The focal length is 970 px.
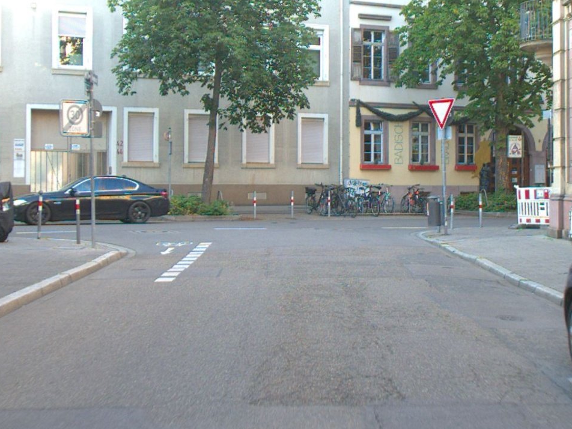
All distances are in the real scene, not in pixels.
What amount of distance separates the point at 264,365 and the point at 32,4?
32.6 metres

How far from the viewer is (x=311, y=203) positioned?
3871cm

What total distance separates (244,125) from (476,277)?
2275 centimetres

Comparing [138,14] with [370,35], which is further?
[370,35]

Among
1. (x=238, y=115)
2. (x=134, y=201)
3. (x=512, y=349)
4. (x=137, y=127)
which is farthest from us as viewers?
(x=137, y=127)

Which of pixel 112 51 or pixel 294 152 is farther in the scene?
pixel 294 152

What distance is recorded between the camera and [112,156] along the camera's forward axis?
1549 inches

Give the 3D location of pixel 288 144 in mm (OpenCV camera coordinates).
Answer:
(85, -2871, 41704)

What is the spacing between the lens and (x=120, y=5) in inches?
1229

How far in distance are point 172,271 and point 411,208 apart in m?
24.3

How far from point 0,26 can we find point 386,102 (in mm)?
16782

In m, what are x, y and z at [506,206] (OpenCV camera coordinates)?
(8.77, -0.29, 38.34)

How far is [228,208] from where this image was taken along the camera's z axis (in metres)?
34.4

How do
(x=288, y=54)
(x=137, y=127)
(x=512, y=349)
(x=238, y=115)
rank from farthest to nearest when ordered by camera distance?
(x=137, y=127), (x=238, y=115), (x=288, y=54), (x=512, y=349)

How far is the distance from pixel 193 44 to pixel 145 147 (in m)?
9.31

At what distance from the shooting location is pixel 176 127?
131ft

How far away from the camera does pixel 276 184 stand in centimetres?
4147

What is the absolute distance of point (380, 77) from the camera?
143ft

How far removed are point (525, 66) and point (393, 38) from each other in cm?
642

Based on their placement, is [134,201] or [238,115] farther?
[238,115]

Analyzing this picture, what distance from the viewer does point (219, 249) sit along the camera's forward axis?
20114 millimetres

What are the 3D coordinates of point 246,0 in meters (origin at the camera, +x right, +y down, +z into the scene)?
(-1.55, -7.83, 36.93)

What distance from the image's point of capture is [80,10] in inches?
1506
